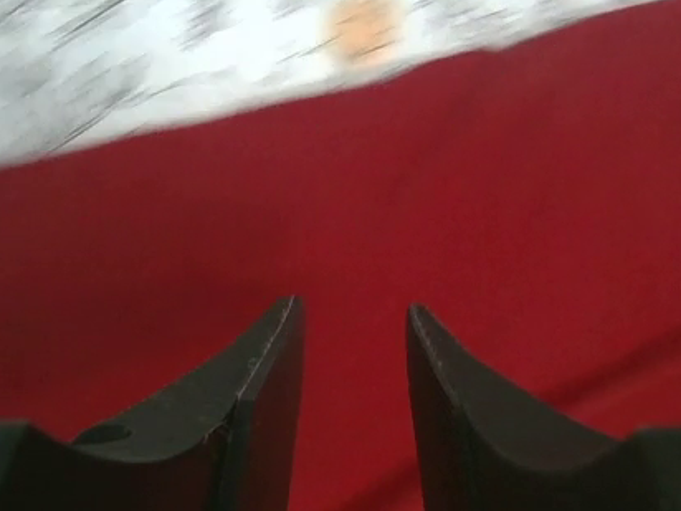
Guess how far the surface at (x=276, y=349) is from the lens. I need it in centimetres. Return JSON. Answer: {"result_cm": 11.0}
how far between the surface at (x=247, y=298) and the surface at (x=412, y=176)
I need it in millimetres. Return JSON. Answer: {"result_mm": 60}
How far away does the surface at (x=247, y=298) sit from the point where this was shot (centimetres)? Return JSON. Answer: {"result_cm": 18.3}
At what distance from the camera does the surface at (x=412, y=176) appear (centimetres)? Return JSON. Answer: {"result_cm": 19.3}
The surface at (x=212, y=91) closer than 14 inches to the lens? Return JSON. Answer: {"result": true}
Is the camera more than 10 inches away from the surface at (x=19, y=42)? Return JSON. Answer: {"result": false}
